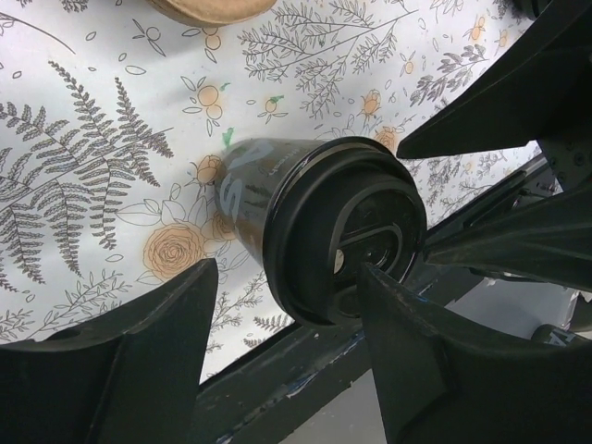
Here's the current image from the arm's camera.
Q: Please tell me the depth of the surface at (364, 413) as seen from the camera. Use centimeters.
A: 44.0 centimeters
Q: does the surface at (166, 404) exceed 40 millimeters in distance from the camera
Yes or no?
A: yes
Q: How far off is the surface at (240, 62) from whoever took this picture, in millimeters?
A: 217 millimeters
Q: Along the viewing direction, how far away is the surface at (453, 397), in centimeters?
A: 6.1 centimeters
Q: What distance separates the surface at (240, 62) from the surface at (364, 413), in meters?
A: 0.415 meters
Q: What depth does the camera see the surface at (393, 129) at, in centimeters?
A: 30.6 centimeters
